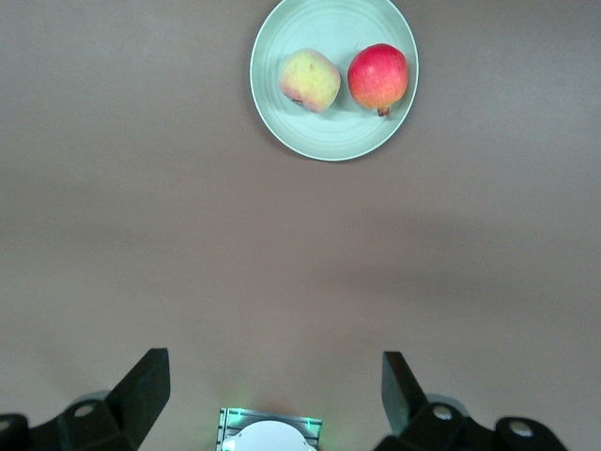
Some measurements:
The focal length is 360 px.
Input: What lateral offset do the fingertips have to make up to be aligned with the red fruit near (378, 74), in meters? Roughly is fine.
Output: Should be 0.11 meters to the right.
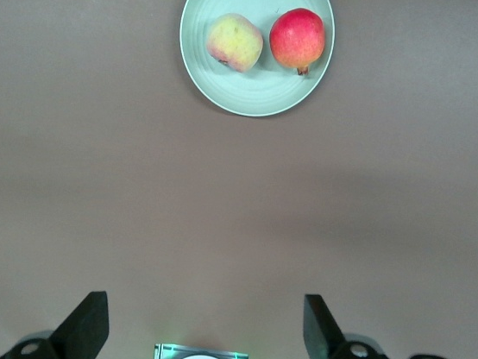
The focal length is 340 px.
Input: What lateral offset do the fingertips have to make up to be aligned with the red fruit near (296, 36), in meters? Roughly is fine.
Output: Should be 0.10 meters to the right.
